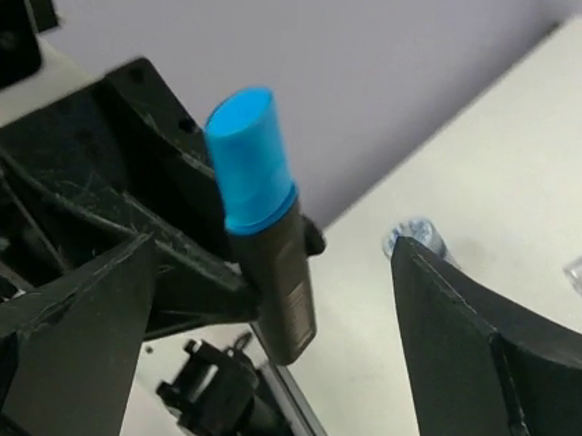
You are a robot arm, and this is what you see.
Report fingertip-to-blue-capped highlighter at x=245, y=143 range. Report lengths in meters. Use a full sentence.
The Euclidean distance from the gripper fingertips to the blue-capped highlighter is 0.031 m.

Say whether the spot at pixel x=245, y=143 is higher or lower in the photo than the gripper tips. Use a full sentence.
In the photo, the spot at pixel x=245, y=143 appears higher than the gripper tips.

